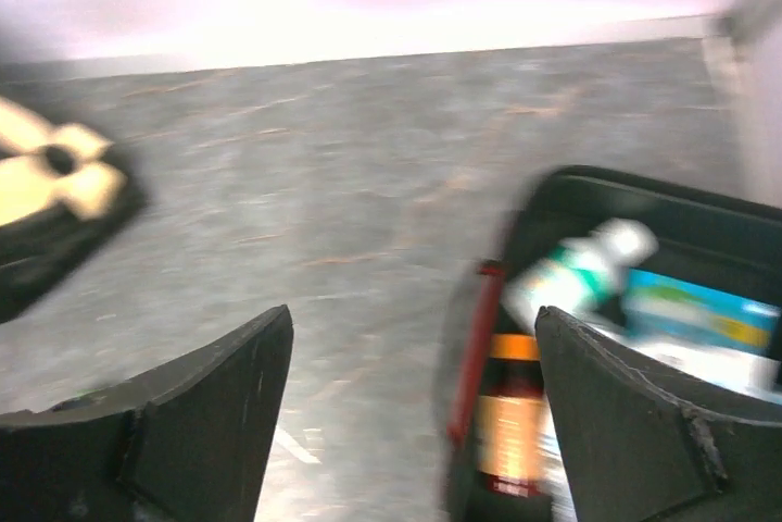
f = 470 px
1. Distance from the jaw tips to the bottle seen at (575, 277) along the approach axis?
Approx. 4.1 inches
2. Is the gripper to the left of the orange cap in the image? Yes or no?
Yes
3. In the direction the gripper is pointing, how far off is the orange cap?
Approx. 2.9 inches
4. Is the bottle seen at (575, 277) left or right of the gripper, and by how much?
4.1 inches to the right
